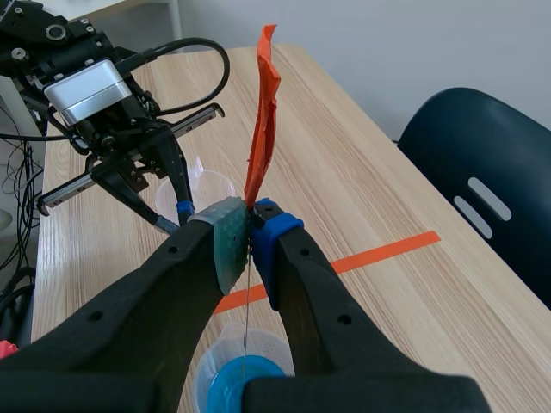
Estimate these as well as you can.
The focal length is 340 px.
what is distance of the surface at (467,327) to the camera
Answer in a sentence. In camera coordinates, the surface at (467,327) has a depth of 40.8cm.
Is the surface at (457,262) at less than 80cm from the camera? yes
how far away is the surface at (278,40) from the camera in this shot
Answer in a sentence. The range from the camera to the surface at (278,40) is 108.6cm.
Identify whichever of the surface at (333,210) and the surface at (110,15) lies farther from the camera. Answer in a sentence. Depth comparison of the surface at (333,210) and the surface at (110,15): the farther is the surface at (110,15).
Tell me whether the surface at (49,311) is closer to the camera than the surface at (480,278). yes
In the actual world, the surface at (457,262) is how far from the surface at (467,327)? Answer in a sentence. In the real scene, the surface at (457,262) and the surface at (467,327) are separated by 9.5cm, point to point.
